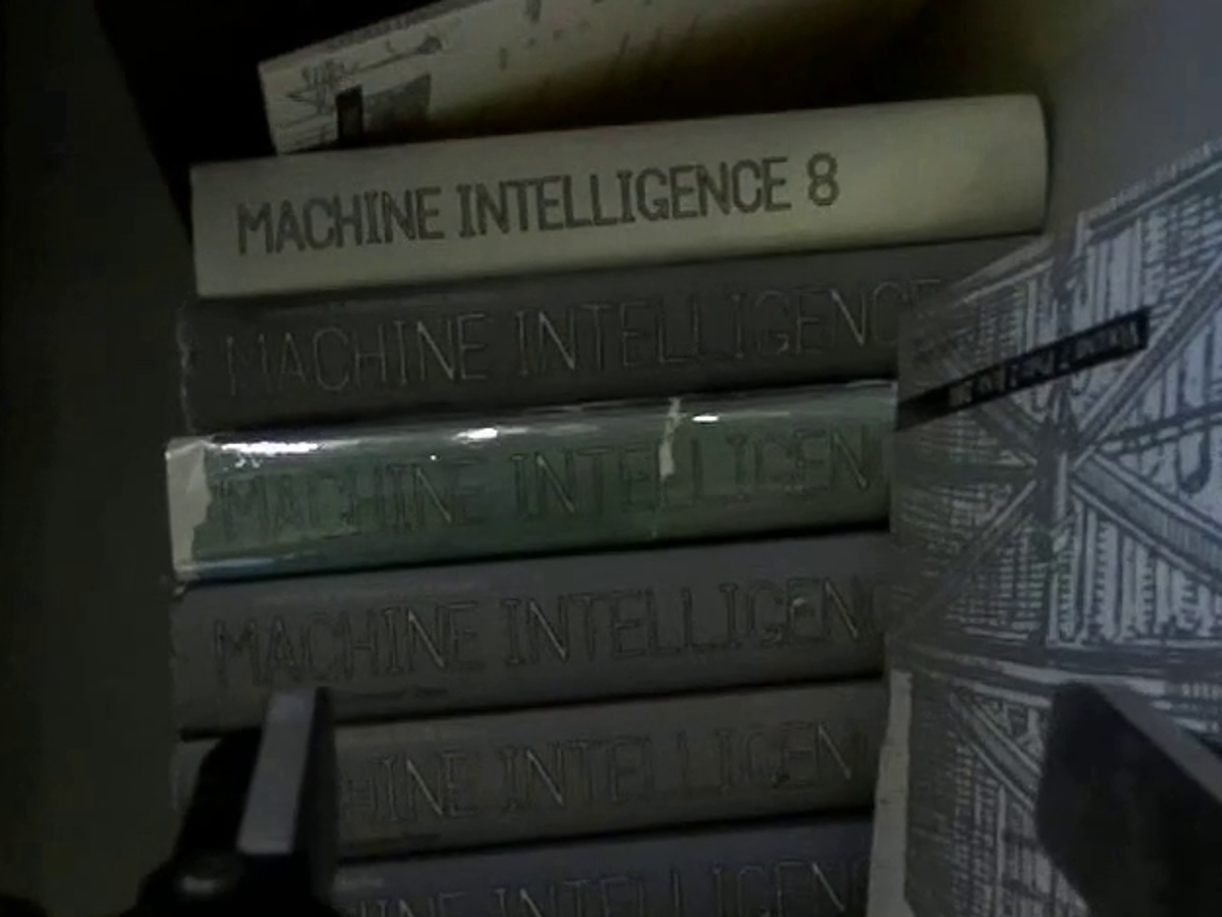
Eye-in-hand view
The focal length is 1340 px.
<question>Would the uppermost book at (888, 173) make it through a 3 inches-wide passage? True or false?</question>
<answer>True</answer>
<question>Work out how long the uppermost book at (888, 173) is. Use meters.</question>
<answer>It comes to about 0.250 meters.</answer>
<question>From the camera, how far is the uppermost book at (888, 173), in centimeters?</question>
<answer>It's roughly 39.0 centimeters from the lens.</answer>
